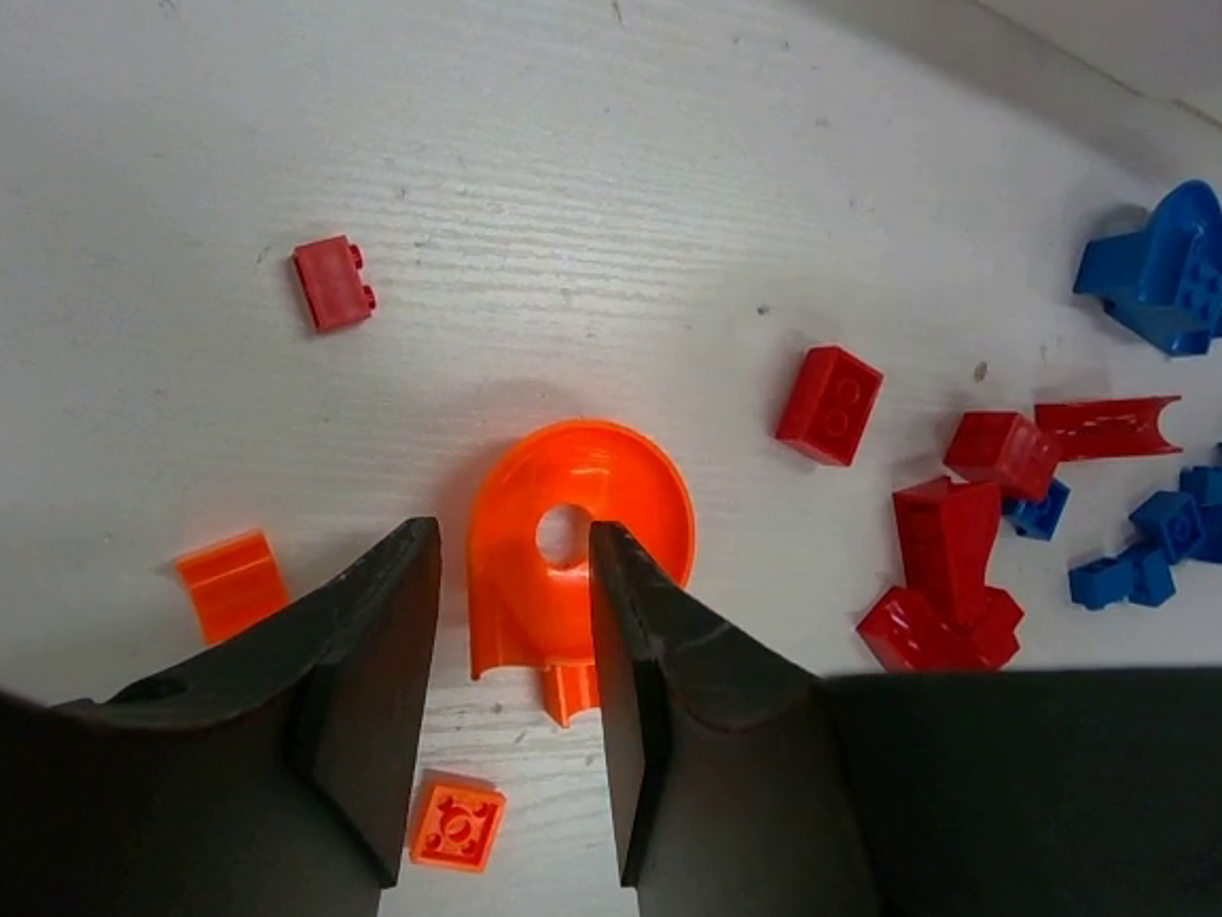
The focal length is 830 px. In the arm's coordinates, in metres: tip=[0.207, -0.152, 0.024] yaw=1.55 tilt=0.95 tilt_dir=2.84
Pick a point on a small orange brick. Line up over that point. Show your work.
Small orange brick: pixel (460, 816)
Spot straight below the gripper: (516, 535)
Error right in the picture ≈ -0.008 m
Error up in the picture ≈ -0.058 m
Picture right, in the arm's axes = (cos(yaw), sin(yaw)) = (cos(1.55), sin(1.55)) = (0.021, 1.000)
Picture up, in the arm's axes = (-sin(yaw), cos(yaw)) = (-1.000, 0.021)
Move = error right × picture right + error up × picture up = -0.008 × (0.021, 1.000) + (-0.058) × (-1.000, 0.021) = (0.058, -0.009) m
Target = tip + move = (0.207, -0.152) + (0.058, -0.009) = (0.265, -0.161) m
Distance to move = √(0.058² + (-0.009)²) = 0.059 m
Lined up already (within 0.02 m)? 0.059 ≥ 0.02, so no
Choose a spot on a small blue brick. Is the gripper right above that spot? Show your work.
Small blue brick: pixel (1034, 519)
Spot straight below the gripper: (516, 535)
Error right in the picture ≈ 0.148 m
Error up in the picture ≈ -0.004 m
Picture right, in the arm's axes = (cos(yaw), sin(yaw)) = (cos(1.55), sin(1.55)) = (0.021, 1.000)
Picture up, in the arm's axes = (-sin(yaw), cos(yaw)) = (-1.000, 0.021)
Move = error right × picture right + error up × picture up = 0.148 × (0.021, 1.000) + (-0.004) × (-1.000, 0.021) = (0.007, 0.148) m
Target = tip + move = (0.207, -0.152) + (0.007, 0.148) = (0.214, -0.004) m
Distance to move = √(0.007² + 0.148²) = 0.148 m
Lined up (within 0.02 m)? 0.148 ≥ 0.02, so no
